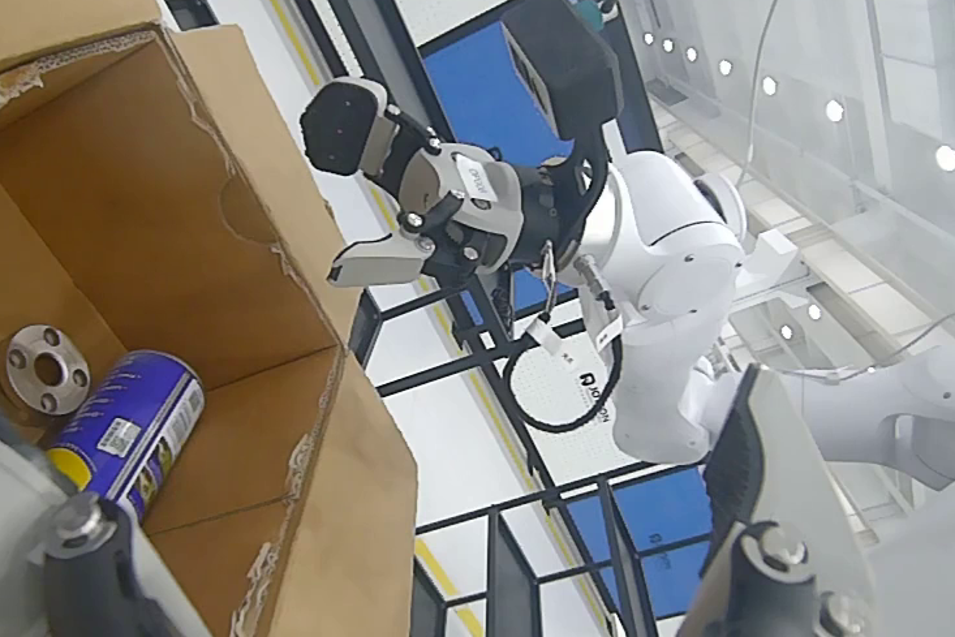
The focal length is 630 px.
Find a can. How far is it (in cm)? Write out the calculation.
Position in the image: (121, 442)
Edges: (86, 400), (178, 451)
Size in pixels = sqrt((178 - 86)**2 + (451 - 400)**2) = 105 px
True size ~ 5.7 cm
Depth = focal length * true size / size in pixels = 630 * 5.7 / 105 = 34.2 cm
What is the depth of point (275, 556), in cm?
29.0
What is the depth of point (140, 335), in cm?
42.4
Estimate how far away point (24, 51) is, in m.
0.225
